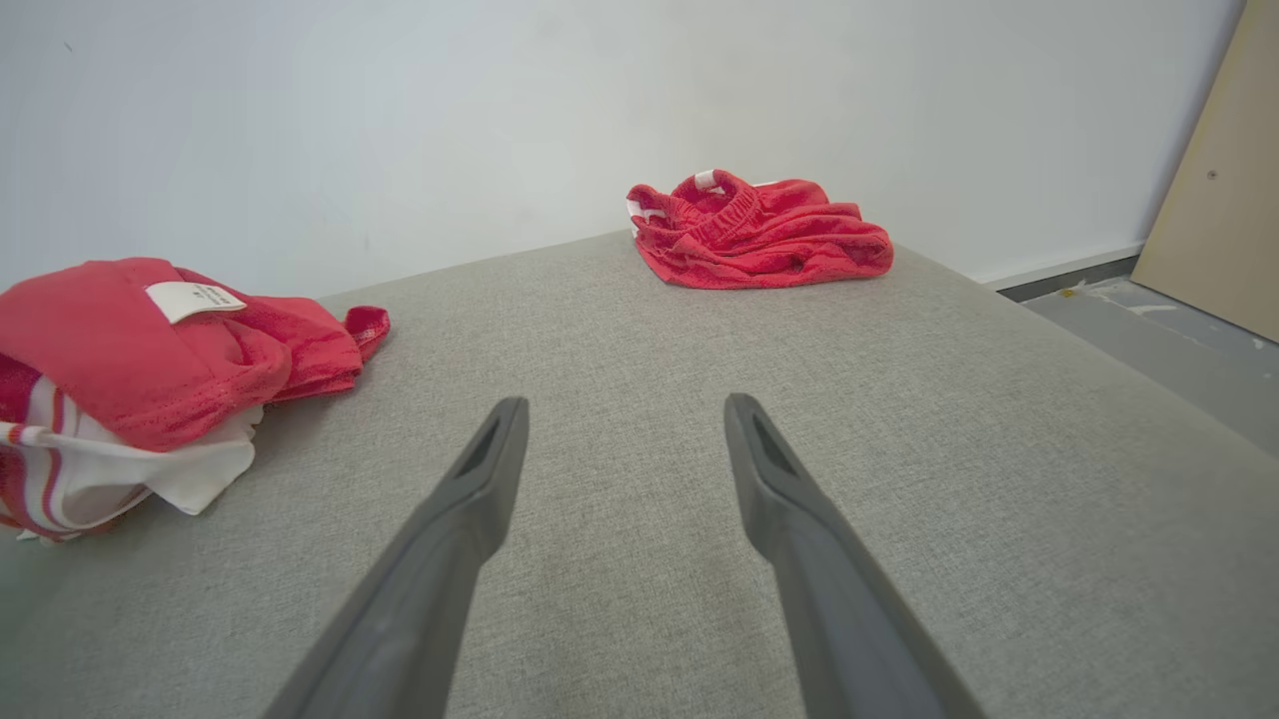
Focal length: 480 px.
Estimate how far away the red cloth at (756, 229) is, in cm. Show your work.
Physical size ≈ 18.1 cm
Opposite edges: (637, 229), (882, 229)
Size in the image = 882 - 637 = 245 px
Distance = focal length · physical size / size in the image = 480 · 18.1 / 245 = 35.5 cm
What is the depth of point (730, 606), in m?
0.163
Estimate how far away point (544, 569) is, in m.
0.181
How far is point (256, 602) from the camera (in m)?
0.181
